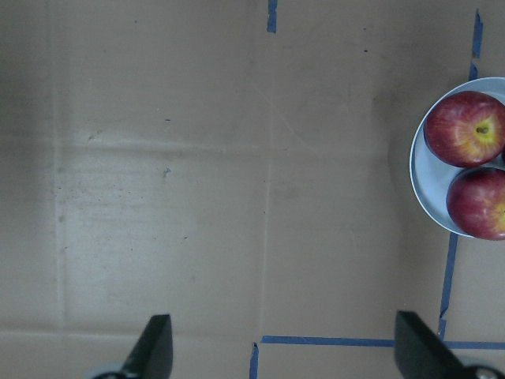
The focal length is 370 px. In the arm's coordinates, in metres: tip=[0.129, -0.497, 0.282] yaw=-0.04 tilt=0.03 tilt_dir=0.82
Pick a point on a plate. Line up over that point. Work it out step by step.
Plate: at (432, 175)
Where the gripper would land: (261, 220)
Gap right in the picture ≈ 0.201 m
Gap up in the picture ≈ 0.049 m
Picture right, in the arm's axes = (cos(yaw), sin(yaw)) = (cos(-0.04), sin(-0.04)) = (0.999, -0.040)
Picture up, in the arm's axes = (-sin(yaw), cos(yaw)) = (0.040, 0.999)
Move = gap right × picture right + gap up × picture up = 0.201 × (0.999, -0.040) + 0.049 × (0.040, 0.999) = (0.203, 0.041) m
New position = tip + move = (0.129, -0.497) + (0.203, 0.041) = (0.332, -0.456) m
Length of the move = √(0.203² + 0.041²) = 0.207 m
Lined up to begin with (within 0.02 m)? 0.207 ≥ 0.02, so no
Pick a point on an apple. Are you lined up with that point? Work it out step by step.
Apple: at (465, 125)
Where the gripper would land: (261, 220)
Gap right in the picture ≈ 0.202 m
Gap up in the picture ≈ 0.100 m
Picture right, in the arm's axes = (cos(yaw), sin(yaw)) = (cos(-0.04), sin(-0.04)) = (0.999, -0.040)
Picture up, in the arm's axes = (-sin(yaw), cos(yaw)) = (0.040, 0.999)
Move = gap right × picture right + gap up × picture up = 0.202 × (0.999, -0.040) + 0.100 × (0.040, 0.999) = (0.206, 0.092) m
New position = tip + move = (0.129, -0.497) + (0.206, 0.092) = (0.335, -0.405) m
Length of the move = √(0.206² + 0.092²) = 0.226 m
Lined up (within 0.02 m)? 0.226 ≥ 0.02, so no
